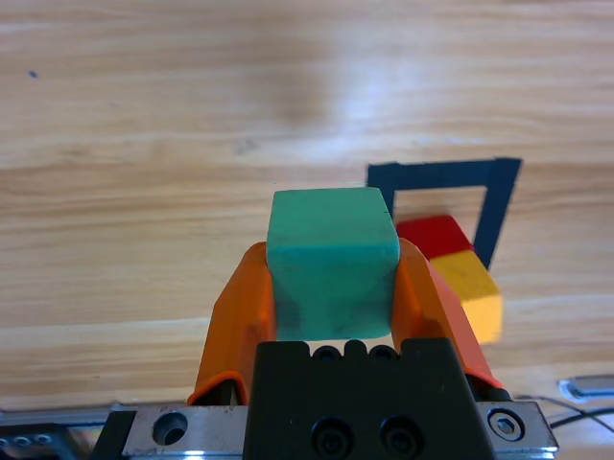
Do you know how wide the teal-green cube at pixel (331, 239) is?
A) 0.4 inches
B) 0.6 inches
C) 1.6 inches
D) 1.0 inches
=> C)
Find the distance between the yellow cube at pixel (461, 268) and the camera.
A) 8.7 inches
B) 4.1 inches
C) 1.9 inches
=> A)
How far away from the viewer does the teal-green cube at pixel (331, 239) sit?
A) 4.6 inches
B) 2.6 inches
=> A)
How long would a straight line from the yellow cube at pixel (461, 268) to the teal-green cube at pixel (331, 239) be?
A) 5.4 inches
B) 2.6 inches
=> A)
